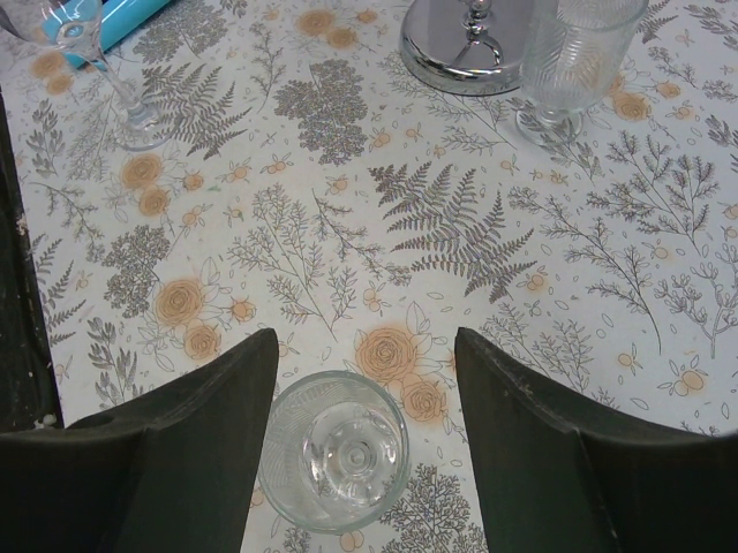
Distance between end-effector fingertips and the floral cloth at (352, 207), in inches?
=> 9.5 in
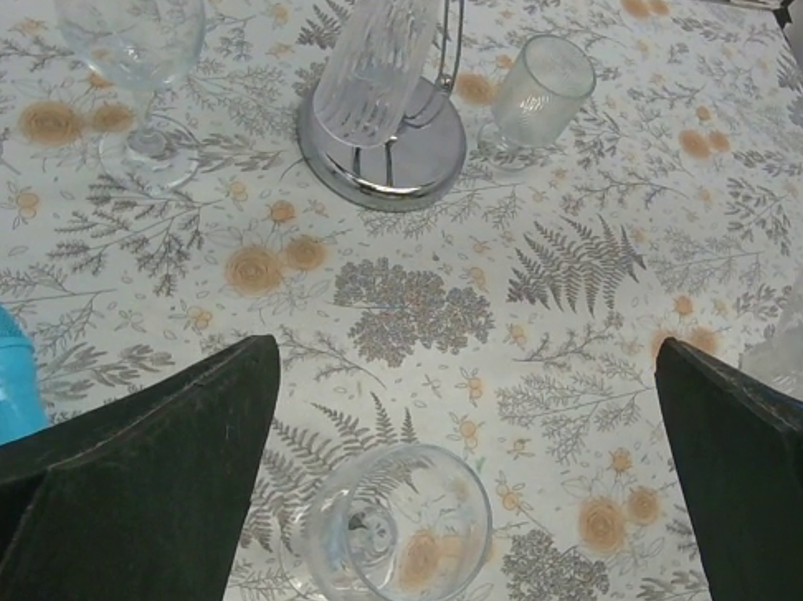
Distance between end-effector fingertips and the floral cloth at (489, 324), in inches?
=> 15.1 in
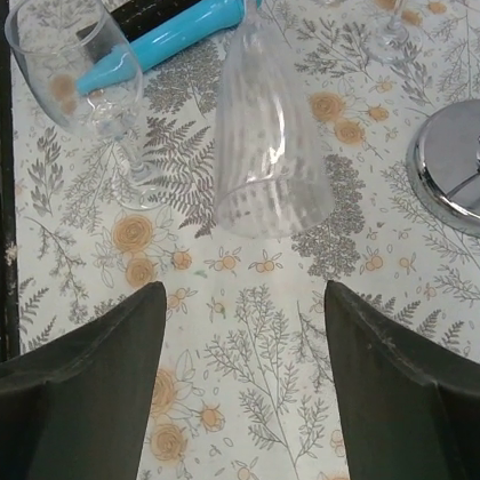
Distance between end-effector fingertips and the floral cloth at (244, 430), in inches?
=> 9.6 in
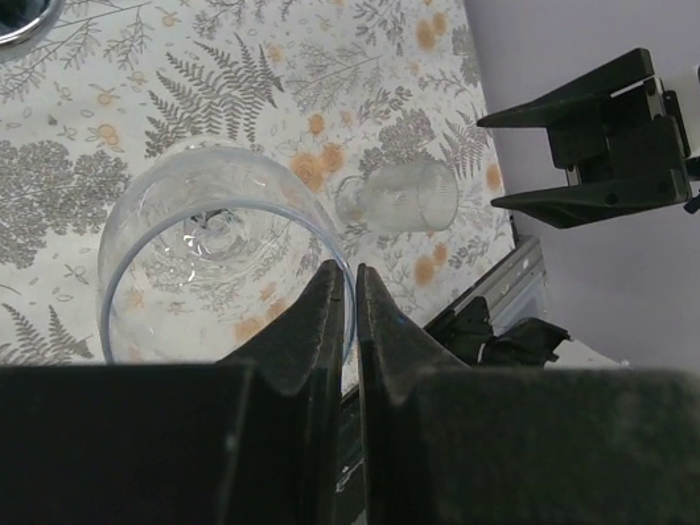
Distance between end-effector fingertips and the floral cloth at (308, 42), in inches?
=> 16.9 in
